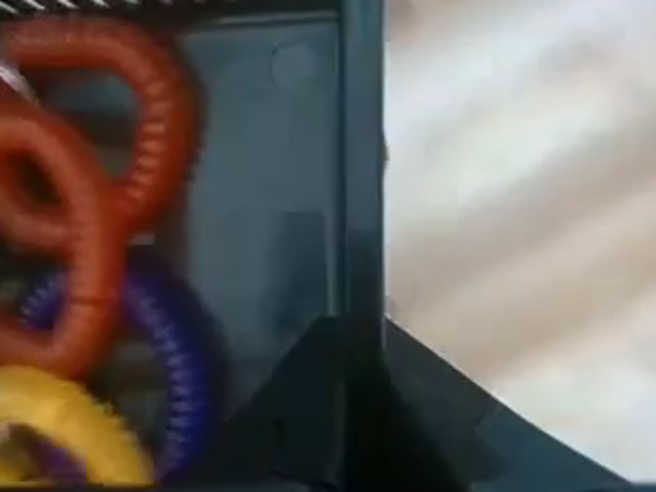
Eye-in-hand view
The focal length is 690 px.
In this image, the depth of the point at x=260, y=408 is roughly 0.073 metres.
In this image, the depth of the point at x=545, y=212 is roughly 0.345 metres.
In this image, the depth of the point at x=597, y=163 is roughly 0.344 metres.
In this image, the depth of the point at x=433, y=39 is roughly 0.340 metres.
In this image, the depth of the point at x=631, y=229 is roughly 0.345 metres.
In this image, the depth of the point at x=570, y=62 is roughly 0.342 metres.
